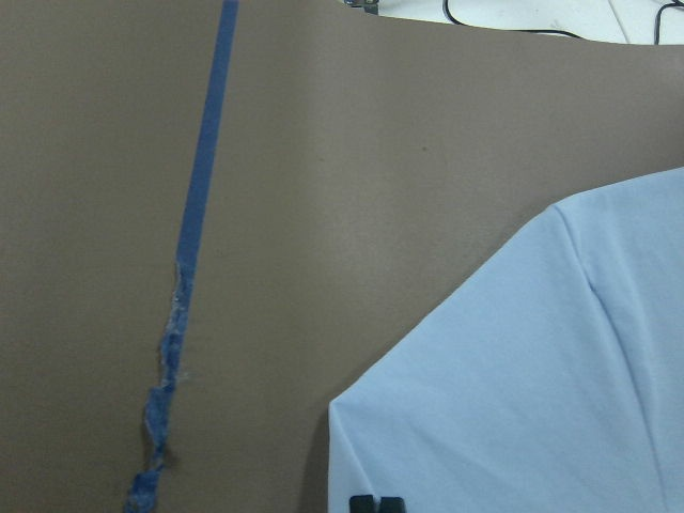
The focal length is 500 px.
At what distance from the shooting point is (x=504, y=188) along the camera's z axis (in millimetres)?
278

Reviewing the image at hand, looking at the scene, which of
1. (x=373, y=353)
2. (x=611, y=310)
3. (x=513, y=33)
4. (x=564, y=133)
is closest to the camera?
(x=373, y=353)

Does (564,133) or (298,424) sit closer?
(298,424)

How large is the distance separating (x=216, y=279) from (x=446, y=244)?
0.115 m

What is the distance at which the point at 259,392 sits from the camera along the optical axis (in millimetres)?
207

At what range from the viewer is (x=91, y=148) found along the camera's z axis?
0.256m

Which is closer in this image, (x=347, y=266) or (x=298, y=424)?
(x=298, y=424)

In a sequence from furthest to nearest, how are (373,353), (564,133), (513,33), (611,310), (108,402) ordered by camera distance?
(513,33) > (564,133) > (611,310) > (373,353) > (108,402)

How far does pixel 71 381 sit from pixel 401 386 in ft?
0.445

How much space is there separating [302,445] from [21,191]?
0.587 ft

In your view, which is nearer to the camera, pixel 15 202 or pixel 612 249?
pixel 15 202

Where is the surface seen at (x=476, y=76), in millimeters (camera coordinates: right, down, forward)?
(86, -118, 321)

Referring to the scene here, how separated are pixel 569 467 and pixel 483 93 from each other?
0.721ft

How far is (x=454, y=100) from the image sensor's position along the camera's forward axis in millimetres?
307

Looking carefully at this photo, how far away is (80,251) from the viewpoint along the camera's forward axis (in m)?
0.227

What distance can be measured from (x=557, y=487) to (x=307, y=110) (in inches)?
8.90

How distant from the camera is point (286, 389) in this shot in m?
0.209

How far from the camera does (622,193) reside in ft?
0.935

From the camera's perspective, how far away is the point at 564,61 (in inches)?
13.42

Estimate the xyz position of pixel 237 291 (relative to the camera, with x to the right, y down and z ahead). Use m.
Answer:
(-0.048, 0.015, 0.227)

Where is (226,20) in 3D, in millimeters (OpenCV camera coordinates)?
(-74, -152, 315)

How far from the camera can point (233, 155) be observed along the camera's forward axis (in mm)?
264

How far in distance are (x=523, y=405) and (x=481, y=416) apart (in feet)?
0.067
